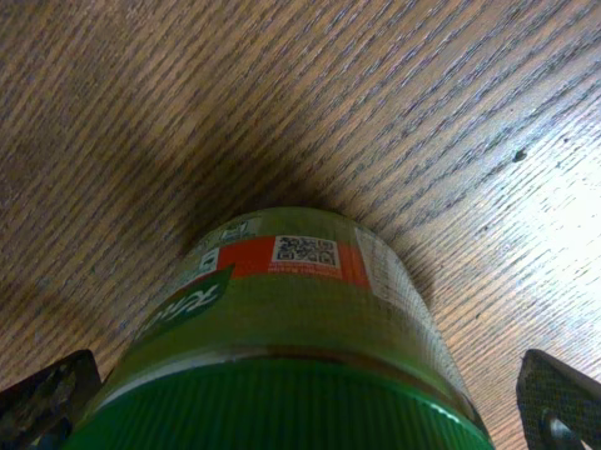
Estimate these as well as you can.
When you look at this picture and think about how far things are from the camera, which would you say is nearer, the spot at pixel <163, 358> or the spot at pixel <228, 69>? the spot at pixel <163, 358>
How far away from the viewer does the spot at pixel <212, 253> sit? around 84mm
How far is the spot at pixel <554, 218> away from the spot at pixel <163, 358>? around 102mm
